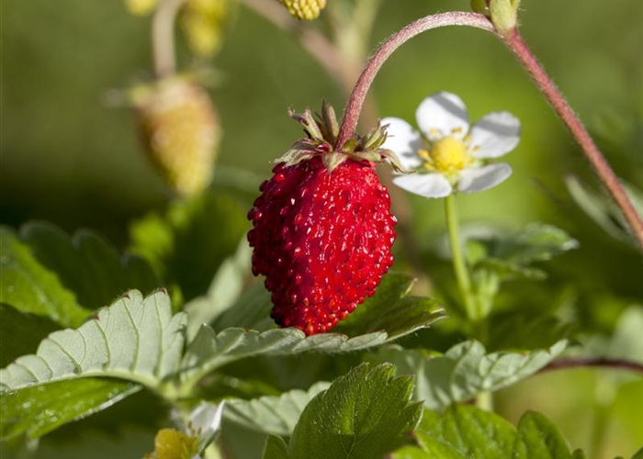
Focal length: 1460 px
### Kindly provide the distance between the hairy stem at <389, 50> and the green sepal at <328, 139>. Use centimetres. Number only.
1.3

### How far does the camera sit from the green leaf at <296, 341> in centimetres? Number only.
13.2

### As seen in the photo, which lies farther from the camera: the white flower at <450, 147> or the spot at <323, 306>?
white flower at <450, 147>

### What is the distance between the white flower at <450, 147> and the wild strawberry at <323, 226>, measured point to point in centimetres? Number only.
2.6

